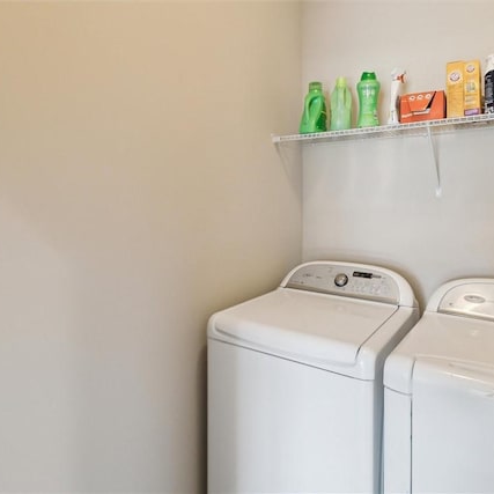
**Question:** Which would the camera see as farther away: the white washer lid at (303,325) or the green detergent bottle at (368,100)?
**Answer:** green detergent bottle

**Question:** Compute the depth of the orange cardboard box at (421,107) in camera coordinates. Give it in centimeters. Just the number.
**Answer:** 170.2

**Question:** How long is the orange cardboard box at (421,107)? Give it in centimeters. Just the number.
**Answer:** 18.2

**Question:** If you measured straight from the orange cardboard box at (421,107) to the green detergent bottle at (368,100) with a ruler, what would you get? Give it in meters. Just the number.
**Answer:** 0.233

